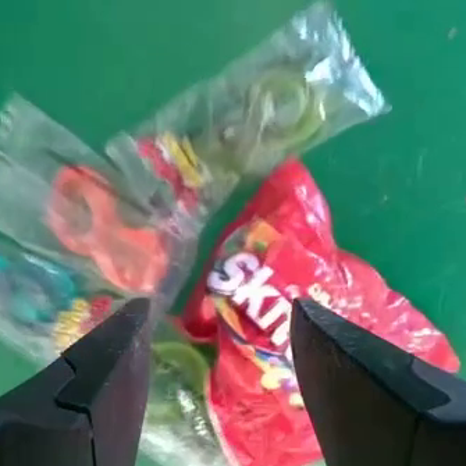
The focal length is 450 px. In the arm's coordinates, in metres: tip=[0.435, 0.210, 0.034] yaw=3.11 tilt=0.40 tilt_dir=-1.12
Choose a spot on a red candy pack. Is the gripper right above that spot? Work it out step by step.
Red candy pack: at (255, 397)
Spot straight below the gripper: (239, 317)
Gap right in the image: about 0.005 m
Gap up in the image: about -0.022 m
Image right, in the arm's axes = (cos(yaw), sin(yaw)) = (cos(3.11), sin(3.11)) = (-1.000, 0.032)
Image up, in the arm's axes = (-sin(yaw), cos(yaw)) = (-0.032, -1.000)
Move = gap right * image right + gap up * image up = 0.005 * (-1.000, 0.032) + (-0.022) * (-0.032, -1.000) = (-0.004, 0.022) m
Target = tip + move = (0.435, 0.210) + (-0.004, 0.022) = (0.431, 0.232) m
Distance to move = sqrt((-0.004)^2 + 0.022^2) = 0.022 m
Lined up (within 0.02 m)? 0.022 >= 0.02, so no
